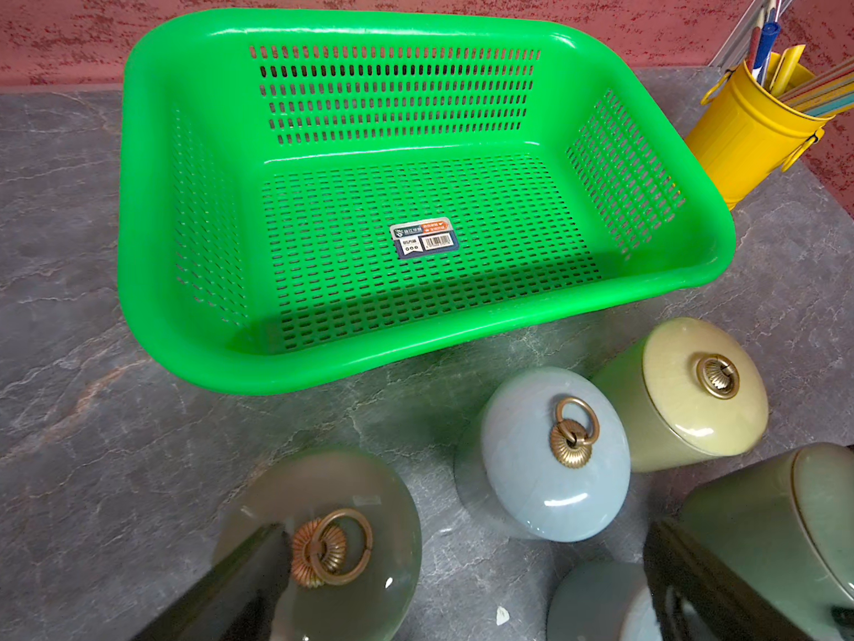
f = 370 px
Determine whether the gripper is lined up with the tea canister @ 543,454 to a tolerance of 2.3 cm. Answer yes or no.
no
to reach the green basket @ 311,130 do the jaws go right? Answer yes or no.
no
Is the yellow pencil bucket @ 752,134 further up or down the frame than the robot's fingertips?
up
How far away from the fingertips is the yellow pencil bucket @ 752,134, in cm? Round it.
44 cm
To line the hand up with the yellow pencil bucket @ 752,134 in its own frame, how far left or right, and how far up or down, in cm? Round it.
27 cm to the right and 8 cm up
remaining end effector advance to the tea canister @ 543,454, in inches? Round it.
3 in
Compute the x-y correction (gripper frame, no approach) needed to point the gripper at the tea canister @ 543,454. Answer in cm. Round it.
4 cm to the right and 4 cm down
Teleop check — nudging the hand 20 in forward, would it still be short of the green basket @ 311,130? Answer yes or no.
no
